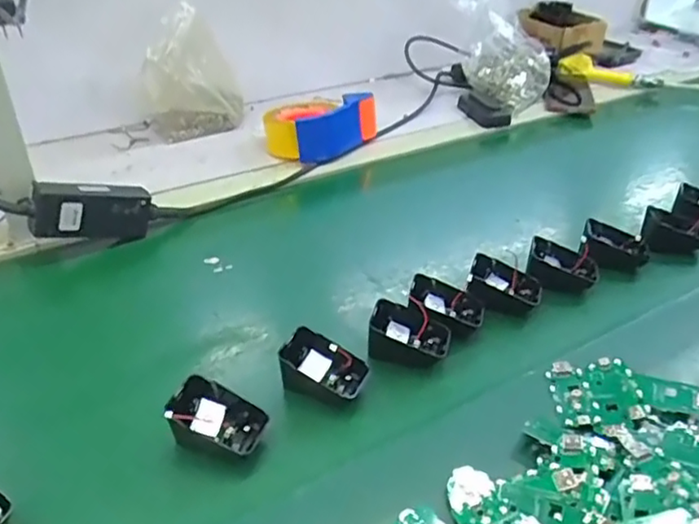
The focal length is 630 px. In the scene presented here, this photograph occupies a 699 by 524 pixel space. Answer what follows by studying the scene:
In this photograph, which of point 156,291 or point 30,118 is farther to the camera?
point 30,118

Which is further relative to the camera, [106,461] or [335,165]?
[335,165]

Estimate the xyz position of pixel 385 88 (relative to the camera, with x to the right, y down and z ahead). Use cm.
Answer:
(6.7, -32.1, 115.3)

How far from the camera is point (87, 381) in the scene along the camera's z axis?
735 millimetres

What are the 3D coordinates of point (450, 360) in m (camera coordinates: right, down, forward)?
(0.087, 0.084, 0.538)

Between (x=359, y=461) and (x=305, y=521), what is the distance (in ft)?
0.198

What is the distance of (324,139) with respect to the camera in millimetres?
829

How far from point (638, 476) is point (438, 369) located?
0.172 metres

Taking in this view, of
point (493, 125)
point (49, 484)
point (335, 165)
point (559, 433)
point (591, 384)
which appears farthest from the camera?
point (493, 125)

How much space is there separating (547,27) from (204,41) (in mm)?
624

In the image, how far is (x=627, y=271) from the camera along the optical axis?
649 millimetres

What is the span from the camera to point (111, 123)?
37.41 inches

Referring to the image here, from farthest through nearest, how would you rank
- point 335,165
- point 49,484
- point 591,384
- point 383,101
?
point 383,101 > point 335,165 > point 49,484 > point 591,384

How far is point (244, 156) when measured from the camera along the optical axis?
0.894 meters

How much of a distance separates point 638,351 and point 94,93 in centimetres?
80.9

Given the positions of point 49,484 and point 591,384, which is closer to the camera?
point 591,384

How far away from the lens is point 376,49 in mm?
1317

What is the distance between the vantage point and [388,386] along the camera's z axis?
1.682 ft

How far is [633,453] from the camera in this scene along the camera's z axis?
1.425 ft

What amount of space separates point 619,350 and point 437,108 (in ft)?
2.051

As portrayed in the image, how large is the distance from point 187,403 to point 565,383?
29.6cm

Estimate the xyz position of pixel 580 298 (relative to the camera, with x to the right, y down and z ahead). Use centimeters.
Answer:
(22.5, 3.5, 60.9)

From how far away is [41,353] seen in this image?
708 millimetres
